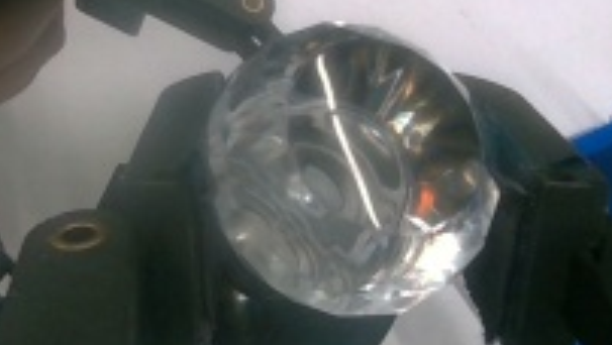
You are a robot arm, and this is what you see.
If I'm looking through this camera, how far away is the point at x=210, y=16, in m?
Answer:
0.134m
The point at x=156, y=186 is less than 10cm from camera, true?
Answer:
Yep
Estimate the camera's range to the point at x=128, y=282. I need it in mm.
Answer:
62mm
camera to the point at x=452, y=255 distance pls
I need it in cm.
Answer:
8.0cm
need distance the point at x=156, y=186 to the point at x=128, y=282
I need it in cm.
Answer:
1.4cm
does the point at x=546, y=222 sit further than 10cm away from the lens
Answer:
Nope
